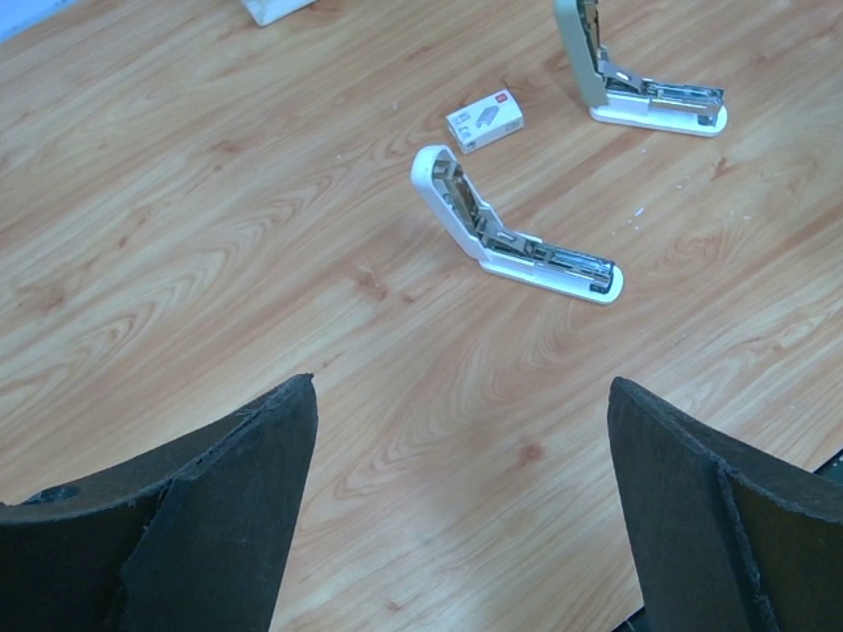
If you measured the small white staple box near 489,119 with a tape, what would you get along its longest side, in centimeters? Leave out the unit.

5.6

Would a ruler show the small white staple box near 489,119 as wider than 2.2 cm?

yes

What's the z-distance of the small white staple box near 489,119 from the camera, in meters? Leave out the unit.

0.446

